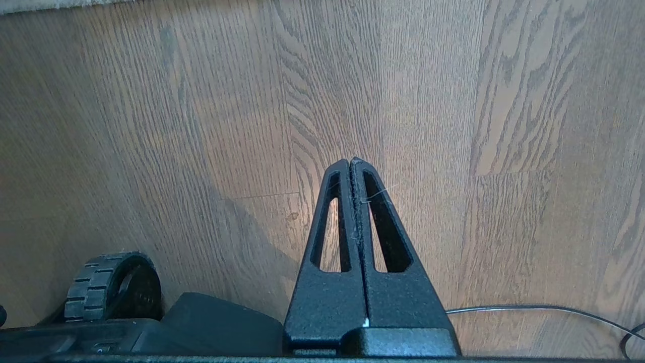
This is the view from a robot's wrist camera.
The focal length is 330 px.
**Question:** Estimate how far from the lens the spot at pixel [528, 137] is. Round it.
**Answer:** 45 cm or so.

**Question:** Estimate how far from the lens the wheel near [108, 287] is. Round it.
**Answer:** 43 cm or so.

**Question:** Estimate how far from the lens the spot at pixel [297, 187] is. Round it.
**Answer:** 48 cm or so.

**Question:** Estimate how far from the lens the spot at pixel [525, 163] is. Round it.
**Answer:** 46 cm or so.

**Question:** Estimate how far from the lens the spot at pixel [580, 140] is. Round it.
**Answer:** 45 cm or so.

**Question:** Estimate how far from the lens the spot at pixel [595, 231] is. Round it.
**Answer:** 51 cm or so.

